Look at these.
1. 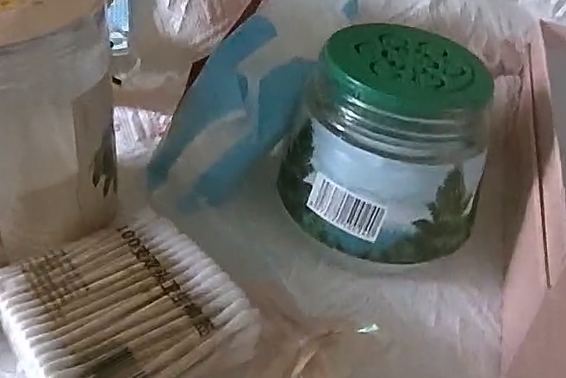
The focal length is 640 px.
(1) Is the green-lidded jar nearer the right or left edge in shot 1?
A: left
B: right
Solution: B: right
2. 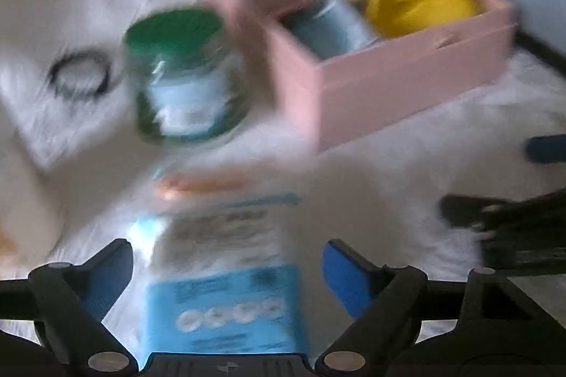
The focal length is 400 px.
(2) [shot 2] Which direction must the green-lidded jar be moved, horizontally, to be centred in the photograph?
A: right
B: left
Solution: A: right
